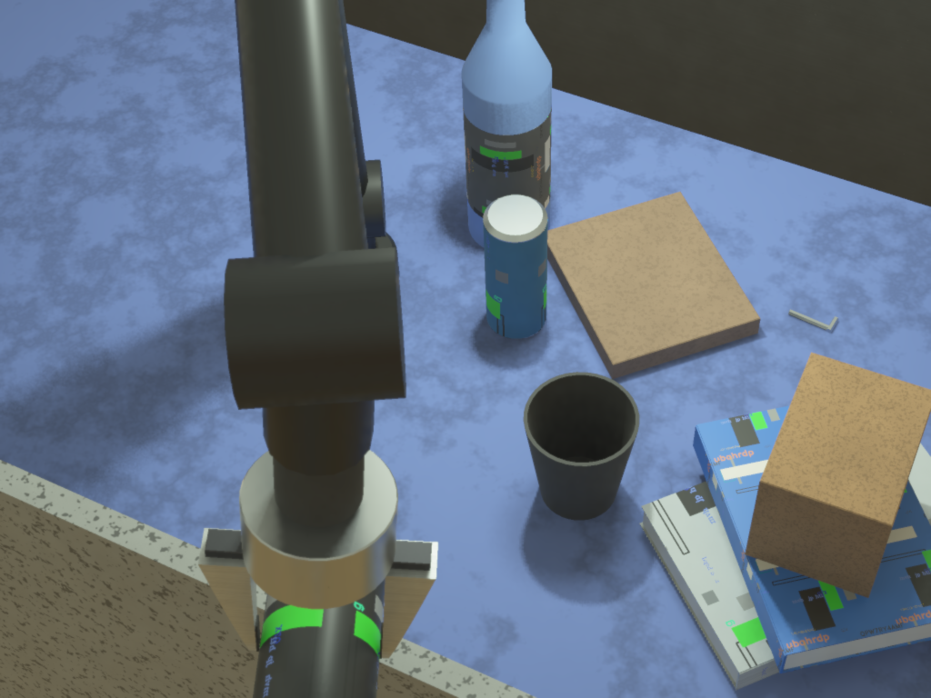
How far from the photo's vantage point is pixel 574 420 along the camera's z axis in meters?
1.276

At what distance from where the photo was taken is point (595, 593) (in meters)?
1.231

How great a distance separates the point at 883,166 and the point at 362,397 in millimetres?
1347

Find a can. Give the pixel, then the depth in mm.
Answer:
(515, 265), 1308 mm

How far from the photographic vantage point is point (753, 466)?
123.3 centimetres

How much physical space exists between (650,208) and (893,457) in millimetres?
416

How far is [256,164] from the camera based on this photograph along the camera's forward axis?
0.717 metres

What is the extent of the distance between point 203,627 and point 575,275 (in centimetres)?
51.3

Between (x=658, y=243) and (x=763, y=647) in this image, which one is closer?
(x=763, y=647)

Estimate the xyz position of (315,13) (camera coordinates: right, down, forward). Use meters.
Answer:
(-0.071, -0.160, 0.757)

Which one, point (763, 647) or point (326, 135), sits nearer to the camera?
point (326, 135)

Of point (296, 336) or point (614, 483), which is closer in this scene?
point (296, 336)

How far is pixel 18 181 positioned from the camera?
153.1cm

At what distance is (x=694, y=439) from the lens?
1273 mm

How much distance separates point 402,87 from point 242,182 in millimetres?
197

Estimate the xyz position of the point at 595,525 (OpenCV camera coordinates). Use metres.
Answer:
(0.104, 0.141, 1.268)

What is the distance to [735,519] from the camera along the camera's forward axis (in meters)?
1.203

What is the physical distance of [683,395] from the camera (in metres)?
1.345
